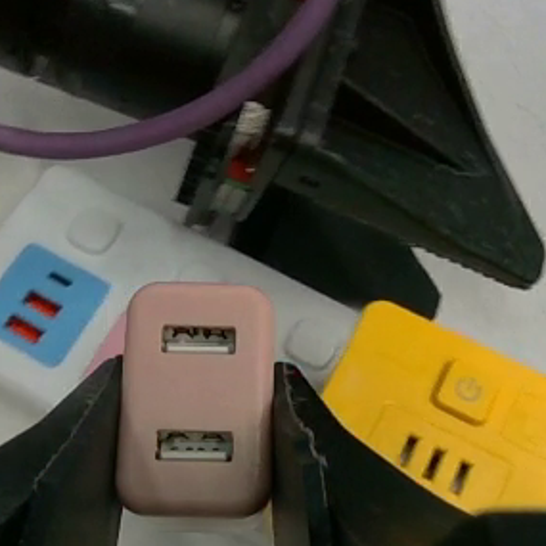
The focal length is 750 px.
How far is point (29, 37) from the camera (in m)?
0.212
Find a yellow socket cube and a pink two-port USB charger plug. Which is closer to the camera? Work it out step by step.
Yellow socket cube: at (462, 410), depth ≈ 19.7 cm
Pink two-port USB charger plug: at (194, 458), depth ≈ 12.4 cm
Compare the depths: 12.4 < 19.7
Closer to the camera: pink two-port USB charger plug
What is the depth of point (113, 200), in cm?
27.0
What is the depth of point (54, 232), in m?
0.264
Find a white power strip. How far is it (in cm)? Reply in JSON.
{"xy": [31, 305], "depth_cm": 25.6}
